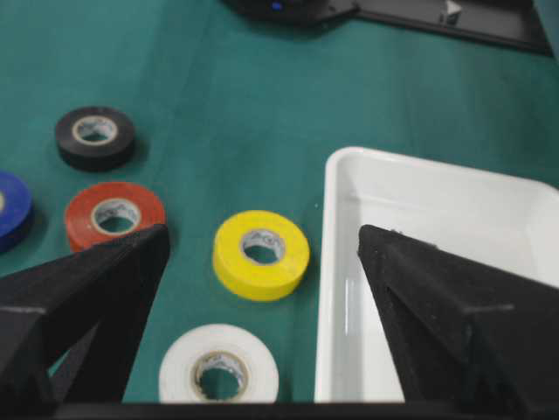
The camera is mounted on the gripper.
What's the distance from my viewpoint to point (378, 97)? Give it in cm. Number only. 61.1
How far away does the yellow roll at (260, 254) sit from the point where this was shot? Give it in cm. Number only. 44.4
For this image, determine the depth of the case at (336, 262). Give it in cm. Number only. 41.4
